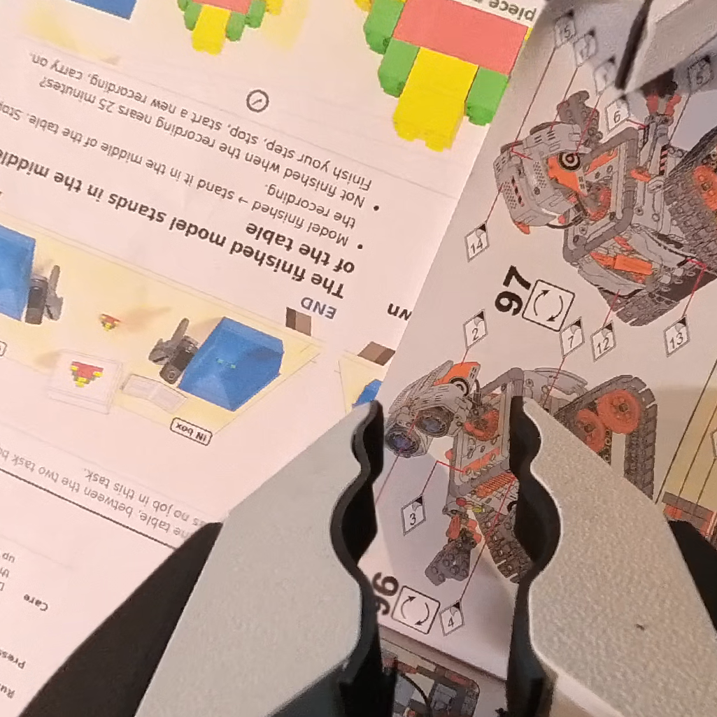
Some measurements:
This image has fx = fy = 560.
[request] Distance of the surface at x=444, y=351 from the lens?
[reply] 154 millimeters
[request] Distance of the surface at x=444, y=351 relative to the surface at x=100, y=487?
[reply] 110 millimeters
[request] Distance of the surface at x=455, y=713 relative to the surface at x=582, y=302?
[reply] 111 millimeters
